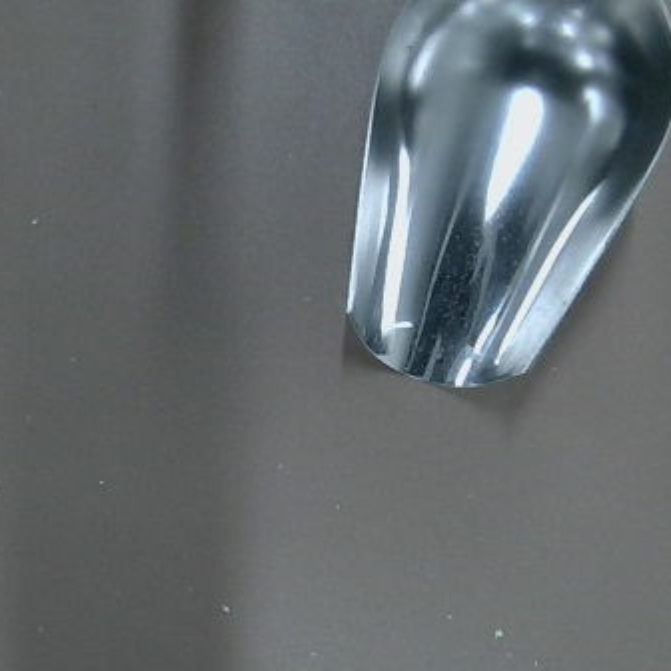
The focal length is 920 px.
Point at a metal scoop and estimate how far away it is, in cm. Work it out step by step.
Location: (524, 94)
Endpoints: (367, 158), (633, 198)
Size in pixels = sqrt((633 - 367)^2 + (198 - 158)^2) = 269 px
Real size ≈ 9.0 cm
Distance from the camera = focal length * real size / size in pixels = 920 * 9.0 / 269 = 30.8 cm
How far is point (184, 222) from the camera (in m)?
0.352
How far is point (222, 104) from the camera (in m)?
0.350
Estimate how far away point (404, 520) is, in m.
0.348
